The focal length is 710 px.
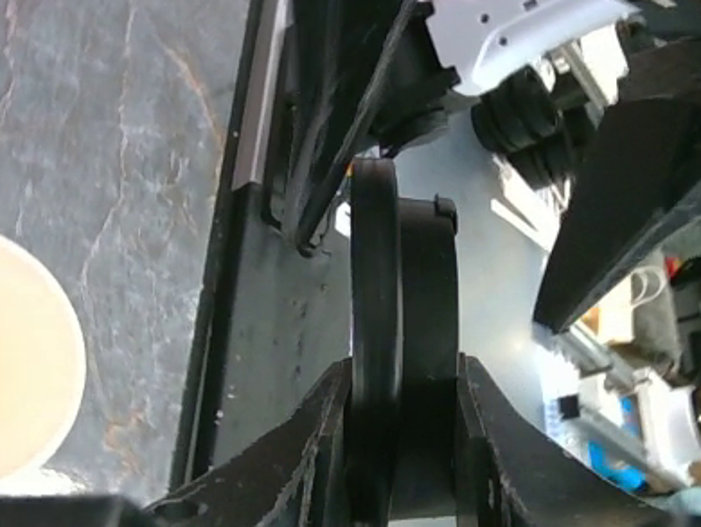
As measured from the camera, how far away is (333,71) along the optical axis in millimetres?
132

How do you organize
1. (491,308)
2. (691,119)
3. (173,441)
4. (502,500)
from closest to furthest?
(502,500), (691,119), (173,441), (491,308)

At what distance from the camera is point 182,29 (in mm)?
499

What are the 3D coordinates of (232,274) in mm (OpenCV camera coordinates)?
(-76, 7, 466)

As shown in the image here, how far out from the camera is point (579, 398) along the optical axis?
2.697 ft

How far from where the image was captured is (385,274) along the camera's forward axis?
12.1 centimetres

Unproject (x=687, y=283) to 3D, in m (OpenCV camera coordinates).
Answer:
(2.056, 0.120, 4.132)

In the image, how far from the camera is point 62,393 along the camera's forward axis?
0.252 metres

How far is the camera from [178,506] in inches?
2.95

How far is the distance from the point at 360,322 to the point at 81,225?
30.5 cm

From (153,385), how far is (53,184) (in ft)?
0.387

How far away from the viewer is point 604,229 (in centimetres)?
17.0

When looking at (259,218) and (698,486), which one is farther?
(698,486)

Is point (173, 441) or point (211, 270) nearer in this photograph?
point (173, 441)

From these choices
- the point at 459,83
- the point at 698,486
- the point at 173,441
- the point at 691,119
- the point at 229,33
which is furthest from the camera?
the point at 698,486

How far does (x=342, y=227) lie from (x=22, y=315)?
1.091 ft

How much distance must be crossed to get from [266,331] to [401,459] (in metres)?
0.352

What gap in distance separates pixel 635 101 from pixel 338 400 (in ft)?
0.370

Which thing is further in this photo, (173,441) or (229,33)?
(229,33)

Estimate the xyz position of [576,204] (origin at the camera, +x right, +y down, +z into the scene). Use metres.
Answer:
(0.060, -0.016, 0.185)

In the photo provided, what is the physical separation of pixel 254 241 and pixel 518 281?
0.445 m

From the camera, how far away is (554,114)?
853 millimetres

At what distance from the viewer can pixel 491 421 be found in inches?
4.00
